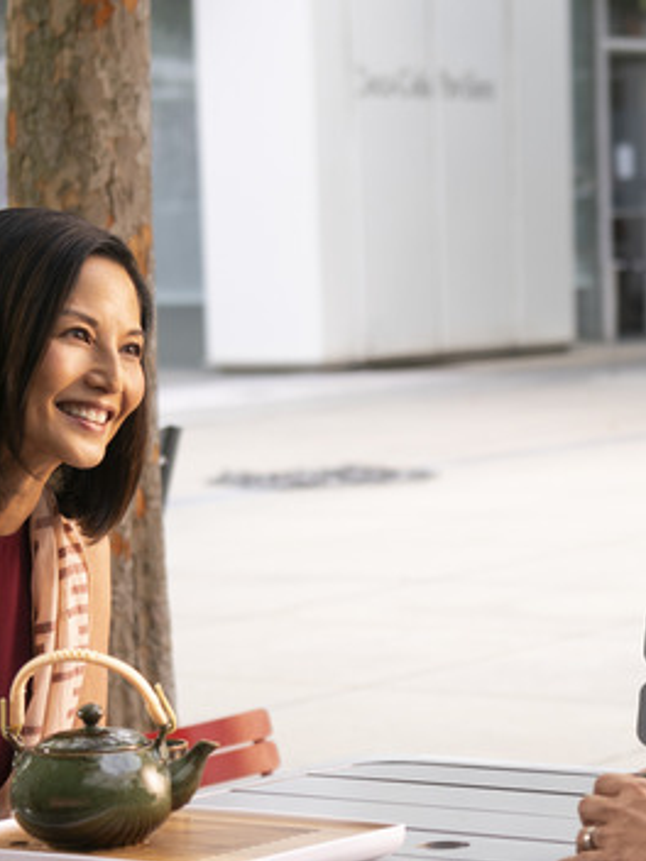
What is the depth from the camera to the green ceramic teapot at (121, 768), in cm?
252.0
